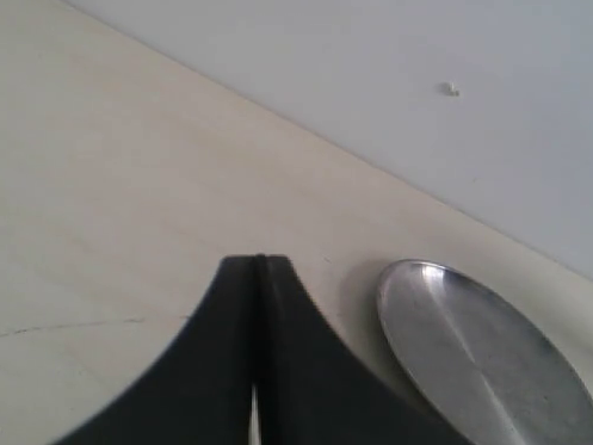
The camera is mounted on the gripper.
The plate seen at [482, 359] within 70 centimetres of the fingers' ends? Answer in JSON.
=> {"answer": true}
